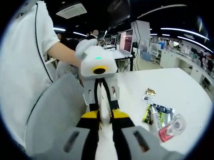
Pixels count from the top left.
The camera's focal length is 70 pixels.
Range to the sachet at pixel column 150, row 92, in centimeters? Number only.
35
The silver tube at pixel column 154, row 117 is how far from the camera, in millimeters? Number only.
187
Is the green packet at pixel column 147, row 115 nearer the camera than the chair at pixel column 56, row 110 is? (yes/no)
No.
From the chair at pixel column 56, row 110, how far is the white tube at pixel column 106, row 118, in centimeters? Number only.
21
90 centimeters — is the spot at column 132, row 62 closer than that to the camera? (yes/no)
Yes.
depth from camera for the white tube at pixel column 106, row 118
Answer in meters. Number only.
0.10
